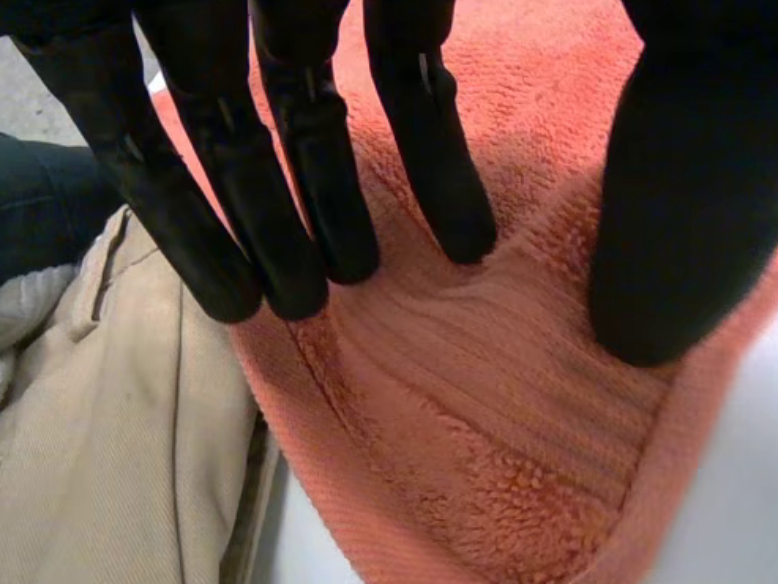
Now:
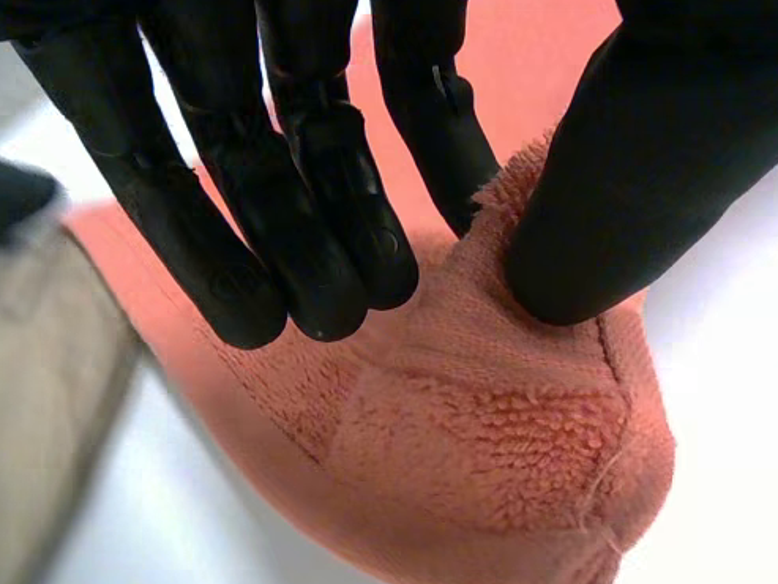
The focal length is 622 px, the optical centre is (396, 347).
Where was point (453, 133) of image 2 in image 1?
moved
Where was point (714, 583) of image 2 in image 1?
out of view
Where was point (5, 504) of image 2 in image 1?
out of view
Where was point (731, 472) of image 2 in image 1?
out of view
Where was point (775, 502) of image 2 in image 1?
out of view
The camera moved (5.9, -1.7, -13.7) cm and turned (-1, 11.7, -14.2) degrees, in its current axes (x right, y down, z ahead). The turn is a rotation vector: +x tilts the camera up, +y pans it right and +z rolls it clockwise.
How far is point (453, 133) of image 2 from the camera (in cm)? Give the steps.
Same point in image 1: it moved, so can't triangulate
Depth by eye ≈ 14.1 cm
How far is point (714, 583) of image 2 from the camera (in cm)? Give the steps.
Same point in image 1: out of view, so can't triangulate
Depth by eye ≈ 19.6 cm
